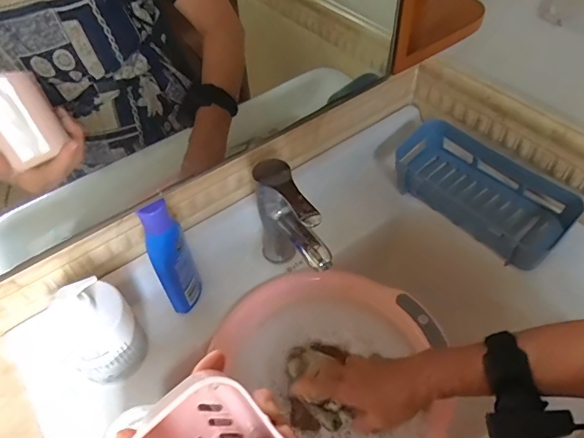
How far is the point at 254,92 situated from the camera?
134.2cm

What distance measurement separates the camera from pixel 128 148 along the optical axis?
784mm

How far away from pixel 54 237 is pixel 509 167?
720 mm

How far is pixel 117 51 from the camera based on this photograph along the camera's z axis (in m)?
0.697

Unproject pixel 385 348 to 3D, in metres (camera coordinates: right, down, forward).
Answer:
(0.124, 0.172, 0.584)

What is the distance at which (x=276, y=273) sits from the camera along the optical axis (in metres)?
0.652

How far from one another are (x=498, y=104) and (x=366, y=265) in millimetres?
326

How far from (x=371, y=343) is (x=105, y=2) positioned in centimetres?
62.3

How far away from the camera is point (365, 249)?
72.7cm

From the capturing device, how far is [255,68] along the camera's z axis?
1271 mm

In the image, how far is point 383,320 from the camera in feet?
1.941

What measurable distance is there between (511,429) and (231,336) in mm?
338

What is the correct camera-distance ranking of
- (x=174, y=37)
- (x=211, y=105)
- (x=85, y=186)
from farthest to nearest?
(x=174, y=37)
(x=85, y=186)
(x=211, y=105)

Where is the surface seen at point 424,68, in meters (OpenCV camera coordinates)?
(0.226, -0.257, 0.753)

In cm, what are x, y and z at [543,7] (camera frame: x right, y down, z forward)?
(31.9, -26.8, 55.8)

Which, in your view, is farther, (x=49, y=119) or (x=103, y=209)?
(x=103, y=209)

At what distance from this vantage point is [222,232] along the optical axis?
0.684m

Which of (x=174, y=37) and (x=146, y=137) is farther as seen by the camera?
(x=174, y=37)

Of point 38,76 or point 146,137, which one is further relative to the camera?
point 146,137

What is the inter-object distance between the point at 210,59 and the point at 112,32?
0.498 ft

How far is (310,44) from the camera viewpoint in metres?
1.015

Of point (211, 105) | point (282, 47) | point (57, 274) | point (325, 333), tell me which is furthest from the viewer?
point (282, 47)

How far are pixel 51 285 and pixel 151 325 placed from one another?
13.9cm
